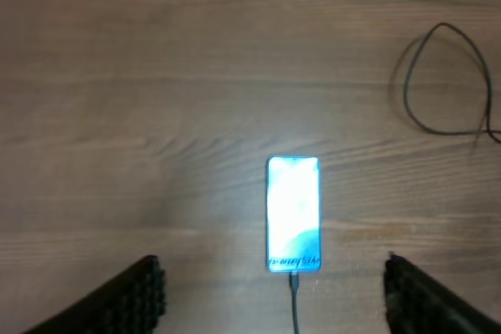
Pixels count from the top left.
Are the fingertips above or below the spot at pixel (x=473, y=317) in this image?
above
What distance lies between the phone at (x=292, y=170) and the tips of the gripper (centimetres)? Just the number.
34.3
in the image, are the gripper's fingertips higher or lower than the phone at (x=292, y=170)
lower
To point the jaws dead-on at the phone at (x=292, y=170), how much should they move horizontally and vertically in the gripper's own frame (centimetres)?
right 3.6 / down 12.7
